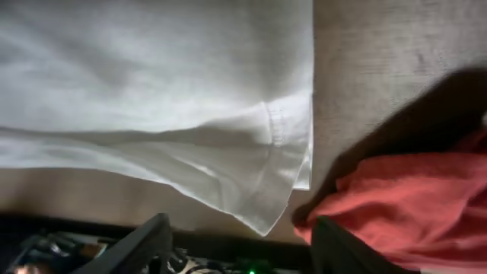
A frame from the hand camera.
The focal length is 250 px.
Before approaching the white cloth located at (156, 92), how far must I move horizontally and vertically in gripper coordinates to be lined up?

4.6 centimeters to the left, 3.8 centimeters up.

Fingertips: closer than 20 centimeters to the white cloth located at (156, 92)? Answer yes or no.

Yes.

